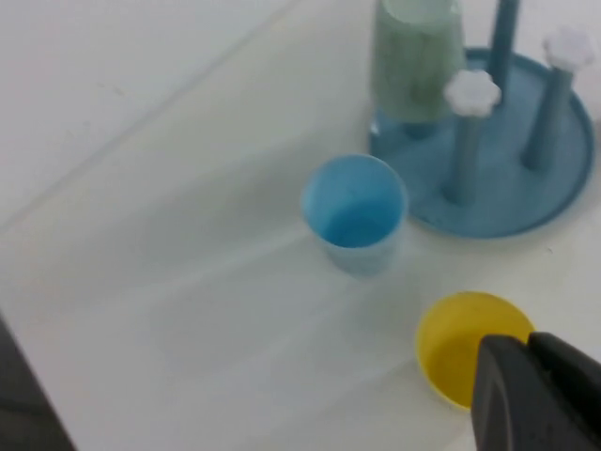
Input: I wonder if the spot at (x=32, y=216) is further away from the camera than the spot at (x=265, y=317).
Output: Yep
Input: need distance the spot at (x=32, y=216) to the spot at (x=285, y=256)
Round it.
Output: 28 cm
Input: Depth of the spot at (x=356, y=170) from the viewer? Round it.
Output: 47 cm
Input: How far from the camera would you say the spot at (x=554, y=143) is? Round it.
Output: 49 cm
